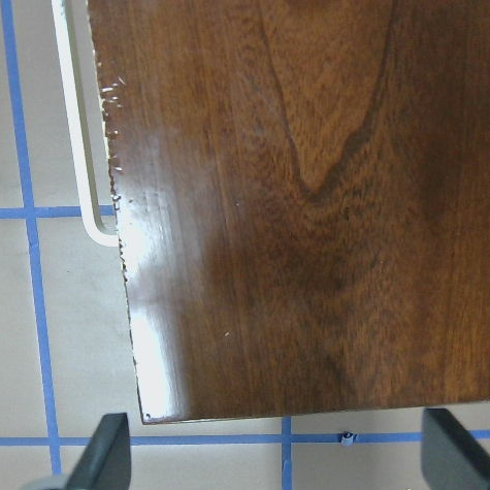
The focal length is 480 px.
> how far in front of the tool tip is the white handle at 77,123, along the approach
approx. 5.5 inches
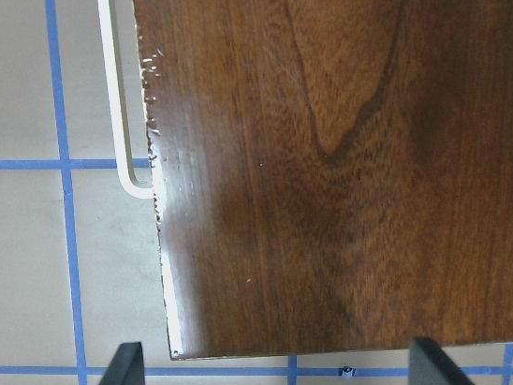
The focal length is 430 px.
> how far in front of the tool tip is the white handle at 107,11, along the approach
approx. 6.5 inches
